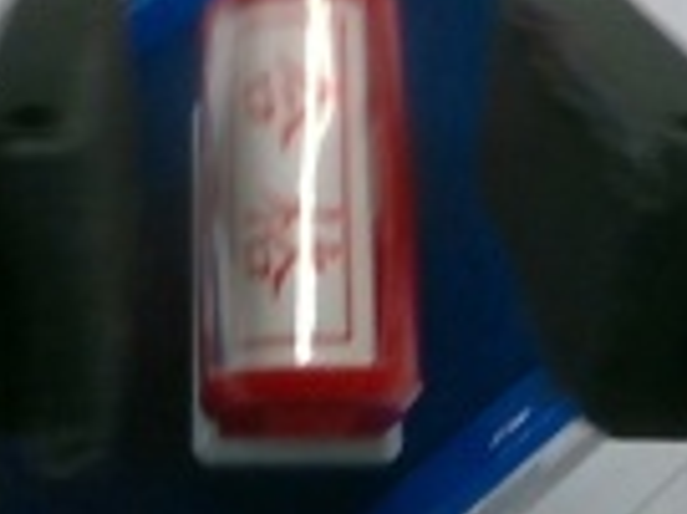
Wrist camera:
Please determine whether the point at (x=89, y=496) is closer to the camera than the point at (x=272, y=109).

No

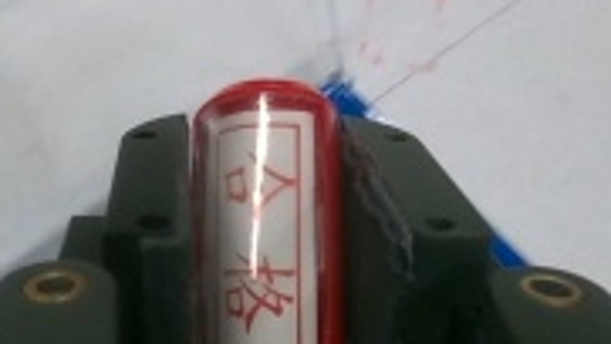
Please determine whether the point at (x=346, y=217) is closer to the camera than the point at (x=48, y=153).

Yes

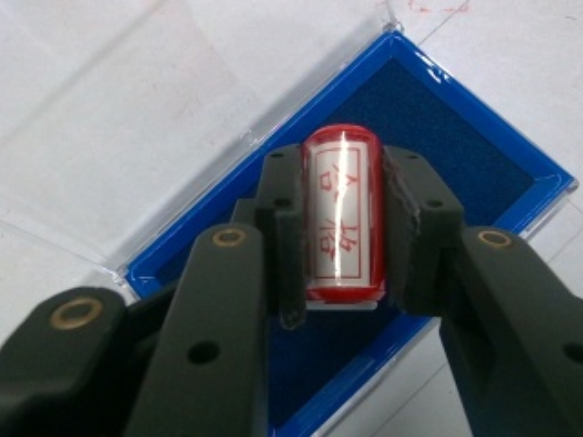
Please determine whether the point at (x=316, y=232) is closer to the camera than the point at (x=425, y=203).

No

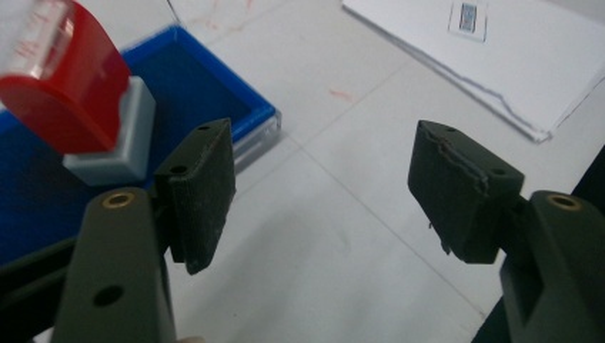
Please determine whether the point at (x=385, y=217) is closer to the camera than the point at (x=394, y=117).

Yes

